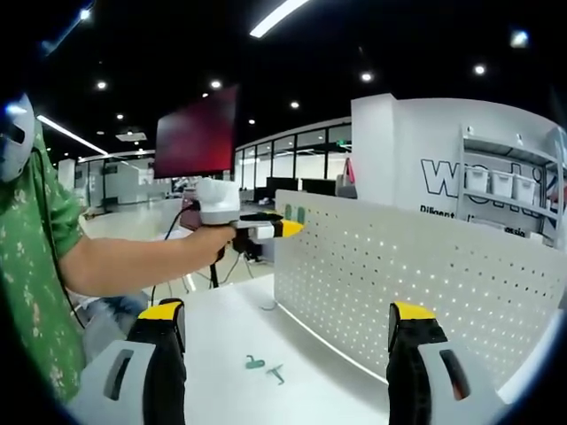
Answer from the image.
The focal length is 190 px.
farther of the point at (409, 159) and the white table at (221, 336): The point at (409, 159).
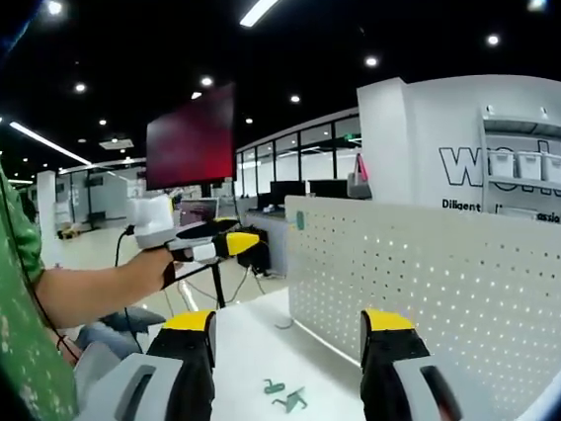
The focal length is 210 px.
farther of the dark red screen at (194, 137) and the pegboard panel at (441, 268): The dark red screen.
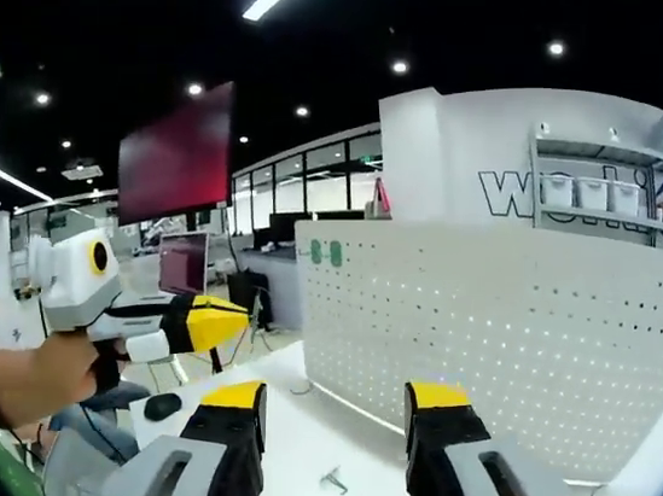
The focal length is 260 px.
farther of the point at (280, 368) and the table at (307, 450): The point at (280, 368).
